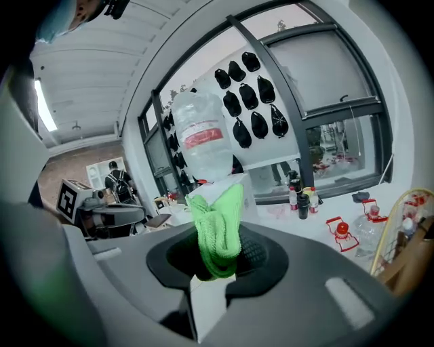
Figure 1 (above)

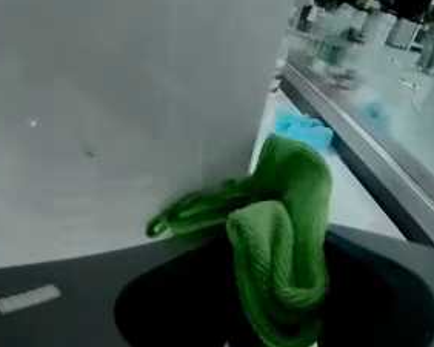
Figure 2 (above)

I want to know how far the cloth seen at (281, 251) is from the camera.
0.09 meters.
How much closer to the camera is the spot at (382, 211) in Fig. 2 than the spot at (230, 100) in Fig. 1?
0.44 meters.
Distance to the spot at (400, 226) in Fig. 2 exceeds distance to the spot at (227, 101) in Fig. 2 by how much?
0.28 meters.
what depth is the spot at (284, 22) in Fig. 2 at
0.06 meters.
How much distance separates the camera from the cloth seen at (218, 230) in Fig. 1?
0.08 meters.
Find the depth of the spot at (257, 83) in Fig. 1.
0.72 meters.
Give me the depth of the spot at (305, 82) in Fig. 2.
0.65 meters.
